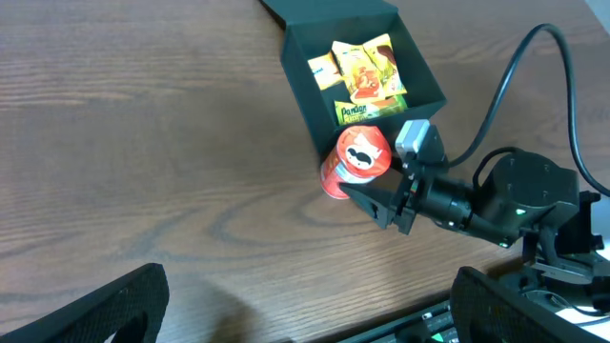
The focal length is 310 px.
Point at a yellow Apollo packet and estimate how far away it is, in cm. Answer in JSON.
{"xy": [377, 47], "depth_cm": 52.7}
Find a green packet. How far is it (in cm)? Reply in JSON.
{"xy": [353, 113], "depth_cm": 49.0}
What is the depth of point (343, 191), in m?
0.41
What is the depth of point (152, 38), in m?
0.48
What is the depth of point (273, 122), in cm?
47.9
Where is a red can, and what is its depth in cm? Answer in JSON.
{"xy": [358, 158], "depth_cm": 37.5}
